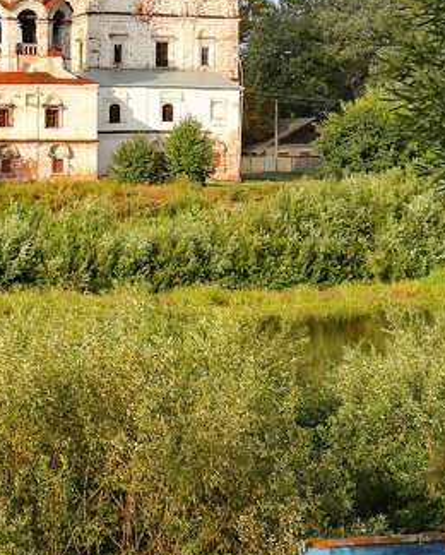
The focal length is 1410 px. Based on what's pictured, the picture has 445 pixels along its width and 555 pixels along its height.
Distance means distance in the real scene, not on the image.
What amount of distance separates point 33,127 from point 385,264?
772 inches

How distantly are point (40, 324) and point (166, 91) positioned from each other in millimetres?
50770

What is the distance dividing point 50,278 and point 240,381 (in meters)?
29.9

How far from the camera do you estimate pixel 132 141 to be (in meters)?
62.3

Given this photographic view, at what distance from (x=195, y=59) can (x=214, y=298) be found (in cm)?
2665

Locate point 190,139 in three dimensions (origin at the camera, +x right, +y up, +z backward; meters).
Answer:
(-1.37, 6.04, -62.16)

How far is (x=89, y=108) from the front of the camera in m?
62.5

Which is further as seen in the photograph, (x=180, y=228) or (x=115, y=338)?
(x=180, y=228)

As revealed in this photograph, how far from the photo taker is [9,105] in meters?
61.7

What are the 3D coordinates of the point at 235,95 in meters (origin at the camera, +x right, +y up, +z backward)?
(0.63, 8.77, -68.06)

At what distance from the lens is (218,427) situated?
15.2 metres

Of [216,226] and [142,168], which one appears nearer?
[216,226]

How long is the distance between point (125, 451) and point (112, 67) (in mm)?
55673

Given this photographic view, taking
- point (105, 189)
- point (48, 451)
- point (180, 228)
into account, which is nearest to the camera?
point (48, 451)

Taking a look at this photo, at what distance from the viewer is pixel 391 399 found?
19836 mm

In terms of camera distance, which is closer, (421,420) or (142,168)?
(421,420)

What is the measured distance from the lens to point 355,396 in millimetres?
20199

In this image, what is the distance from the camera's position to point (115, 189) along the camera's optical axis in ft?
187

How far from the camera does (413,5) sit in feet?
30.9

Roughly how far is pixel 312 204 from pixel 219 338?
109 feet

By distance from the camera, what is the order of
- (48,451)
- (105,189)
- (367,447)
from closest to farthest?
(48,451)
(367,447)
(105,189)

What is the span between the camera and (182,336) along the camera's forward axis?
18.9 meters

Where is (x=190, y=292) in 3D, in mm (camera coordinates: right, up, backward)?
(-1024, -479, -46179)
